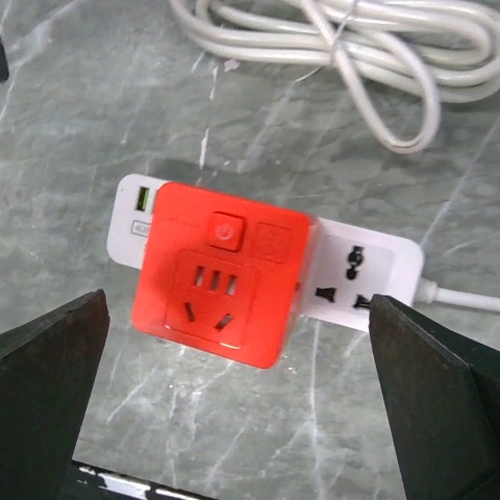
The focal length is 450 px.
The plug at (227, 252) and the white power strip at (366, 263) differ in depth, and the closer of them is the plug.
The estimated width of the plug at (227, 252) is 6.0 cm.
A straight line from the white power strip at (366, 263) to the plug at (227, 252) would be 8.1 cm long.
